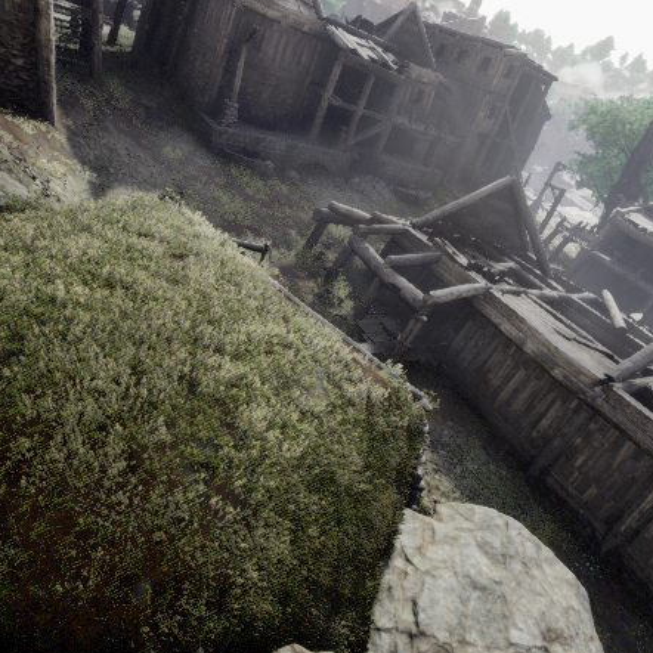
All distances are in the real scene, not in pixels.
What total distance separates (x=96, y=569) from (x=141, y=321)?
354 centimetres

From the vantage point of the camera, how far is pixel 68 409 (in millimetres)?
6356

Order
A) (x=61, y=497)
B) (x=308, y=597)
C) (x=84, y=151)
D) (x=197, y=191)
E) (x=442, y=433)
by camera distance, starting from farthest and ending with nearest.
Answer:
(x=197, y=191)
(x=84, y=151)
(x=442, y=433)
(x=308, y=597)
(x=61, y=497)

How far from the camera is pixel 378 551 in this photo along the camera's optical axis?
875cm

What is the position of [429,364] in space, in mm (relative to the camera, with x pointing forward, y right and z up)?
(16639, 3654, -1274)

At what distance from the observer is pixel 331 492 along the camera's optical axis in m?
7.55

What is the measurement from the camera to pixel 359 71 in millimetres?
26635

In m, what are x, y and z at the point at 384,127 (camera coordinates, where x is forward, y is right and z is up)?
(27.17, 3.49, 11.87)

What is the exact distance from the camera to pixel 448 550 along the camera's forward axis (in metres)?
9.69

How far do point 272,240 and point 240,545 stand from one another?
14.7 metres

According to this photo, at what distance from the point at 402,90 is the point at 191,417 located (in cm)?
2833

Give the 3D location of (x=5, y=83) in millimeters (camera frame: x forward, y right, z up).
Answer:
(15081, -10165, 7766)

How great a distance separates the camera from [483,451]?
1400cm

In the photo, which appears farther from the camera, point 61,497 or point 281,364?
point 281,364

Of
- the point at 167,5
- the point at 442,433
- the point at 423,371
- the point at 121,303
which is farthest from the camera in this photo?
the point at 167,5

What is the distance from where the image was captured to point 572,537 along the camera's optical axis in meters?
12.6

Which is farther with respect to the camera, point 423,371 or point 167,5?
point 167,5

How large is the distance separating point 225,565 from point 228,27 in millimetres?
23240

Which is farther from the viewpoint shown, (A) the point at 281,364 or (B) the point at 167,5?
(B) the point at 167,5

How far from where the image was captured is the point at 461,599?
8.84 m

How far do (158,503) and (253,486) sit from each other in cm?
123

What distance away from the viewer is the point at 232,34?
21.8 m

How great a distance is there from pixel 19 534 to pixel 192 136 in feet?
69.4
